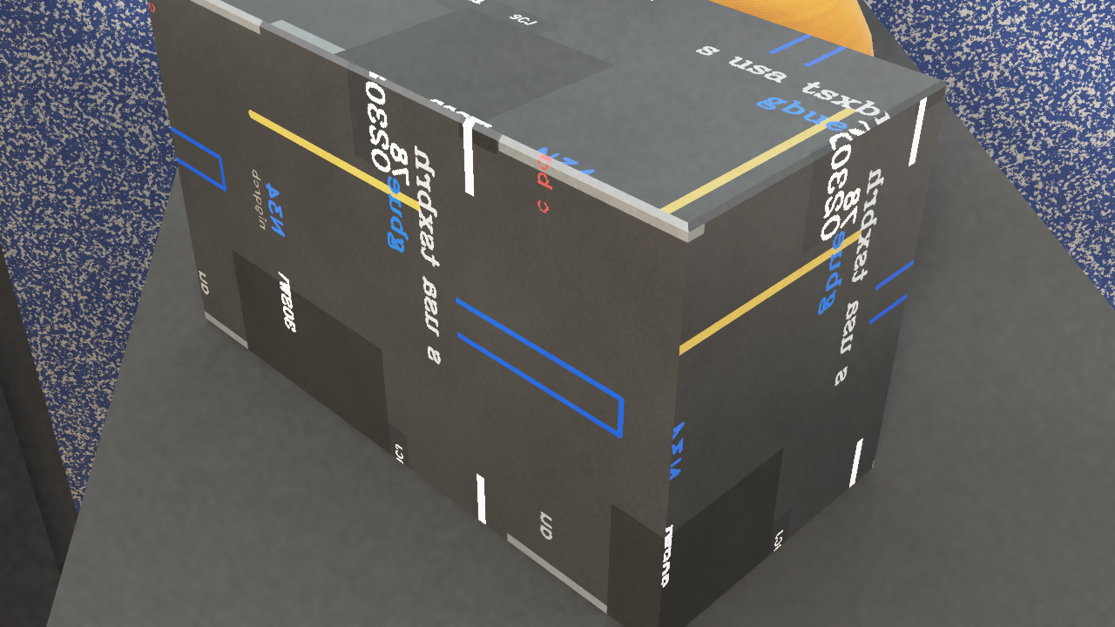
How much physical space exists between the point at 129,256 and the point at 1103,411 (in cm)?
71.2

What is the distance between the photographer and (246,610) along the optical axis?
0.21 meters

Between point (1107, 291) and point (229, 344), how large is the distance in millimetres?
700

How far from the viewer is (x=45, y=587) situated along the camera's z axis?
352 millimetres

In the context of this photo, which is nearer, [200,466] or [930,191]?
[200,466]

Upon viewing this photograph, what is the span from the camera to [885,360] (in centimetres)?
22.5

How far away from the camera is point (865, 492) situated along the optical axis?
23.8 centimetres

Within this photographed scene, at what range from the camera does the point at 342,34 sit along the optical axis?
0.689 feet

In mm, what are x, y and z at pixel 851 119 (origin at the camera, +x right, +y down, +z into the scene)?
(43, -28, 186)

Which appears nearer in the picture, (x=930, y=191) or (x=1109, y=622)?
(x=1109, y=622)

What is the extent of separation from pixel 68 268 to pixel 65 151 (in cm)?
9.0

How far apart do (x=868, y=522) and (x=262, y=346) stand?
12.6cm

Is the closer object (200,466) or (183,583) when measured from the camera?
(183,583)

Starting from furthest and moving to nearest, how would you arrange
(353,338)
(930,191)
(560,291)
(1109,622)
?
(930,191) → (353,338) → (1109,622) → (560,291)

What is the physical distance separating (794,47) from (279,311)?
0.11m

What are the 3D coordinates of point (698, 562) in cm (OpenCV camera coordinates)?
(2.2, 4.0, 20.4)

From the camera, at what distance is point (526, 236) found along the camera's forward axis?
18.5 cm

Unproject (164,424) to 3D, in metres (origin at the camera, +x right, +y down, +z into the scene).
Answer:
(-0.078, 0.022, 0.253)

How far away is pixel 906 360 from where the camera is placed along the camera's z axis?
272 mm

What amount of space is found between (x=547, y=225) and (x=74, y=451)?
85.6 cm

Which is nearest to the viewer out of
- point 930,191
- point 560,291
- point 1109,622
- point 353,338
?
point 560,291

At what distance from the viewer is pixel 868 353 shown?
0.717 ft

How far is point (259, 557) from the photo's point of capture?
0.22 meters
